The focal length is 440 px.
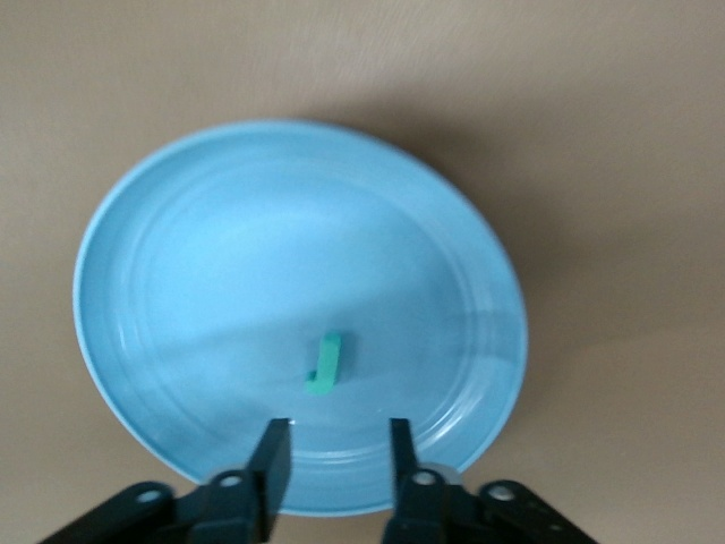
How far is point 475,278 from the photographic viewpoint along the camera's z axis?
180 millimetres

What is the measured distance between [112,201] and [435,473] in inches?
6.05

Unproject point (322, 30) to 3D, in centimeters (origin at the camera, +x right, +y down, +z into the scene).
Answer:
(-1.6, -9.2, 16.3)

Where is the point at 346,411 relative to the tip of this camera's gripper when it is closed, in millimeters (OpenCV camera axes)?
(0, 6, 56)

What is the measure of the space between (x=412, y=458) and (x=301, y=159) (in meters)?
0.114

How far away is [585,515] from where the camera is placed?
0.247 m

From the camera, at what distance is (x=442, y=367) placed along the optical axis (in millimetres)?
204

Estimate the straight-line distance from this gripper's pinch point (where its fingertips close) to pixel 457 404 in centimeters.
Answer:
6.8

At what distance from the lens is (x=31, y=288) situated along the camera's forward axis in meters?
0.217

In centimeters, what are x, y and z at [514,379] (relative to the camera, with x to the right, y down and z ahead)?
(6.5, 4.5, 19.1)

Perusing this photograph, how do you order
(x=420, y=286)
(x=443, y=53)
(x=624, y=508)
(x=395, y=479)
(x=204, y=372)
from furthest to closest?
(x=624, y=508) > (x=204, y=372) > (x=420, y=286) > (x=443, y=53) > (x=395, y=479)

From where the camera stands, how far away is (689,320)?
0.197 metres

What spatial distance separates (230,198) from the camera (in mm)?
183

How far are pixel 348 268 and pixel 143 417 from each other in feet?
0.421

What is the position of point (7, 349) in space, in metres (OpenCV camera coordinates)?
(-0.192, 0.039, 0.233)

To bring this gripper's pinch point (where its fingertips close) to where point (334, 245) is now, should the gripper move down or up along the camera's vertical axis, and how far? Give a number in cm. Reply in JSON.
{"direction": "up", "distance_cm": 7.6}

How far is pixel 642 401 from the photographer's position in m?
0.215

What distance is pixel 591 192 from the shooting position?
0.585ft

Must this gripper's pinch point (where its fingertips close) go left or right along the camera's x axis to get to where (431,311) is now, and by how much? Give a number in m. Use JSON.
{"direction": "right", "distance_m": 0.039}

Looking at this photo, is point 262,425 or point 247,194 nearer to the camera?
point 247,194

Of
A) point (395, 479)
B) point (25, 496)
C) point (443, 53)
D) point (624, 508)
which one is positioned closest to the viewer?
point (395, 479)

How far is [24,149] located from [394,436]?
19.7cm

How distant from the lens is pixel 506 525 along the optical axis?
98mm

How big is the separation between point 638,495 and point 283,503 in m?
0.193

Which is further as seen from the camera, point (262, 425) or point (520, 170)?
point (262, 425)

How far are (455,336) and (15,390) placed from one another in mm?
244

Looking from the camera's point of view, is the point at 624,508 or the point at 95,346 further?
the point at 624,508
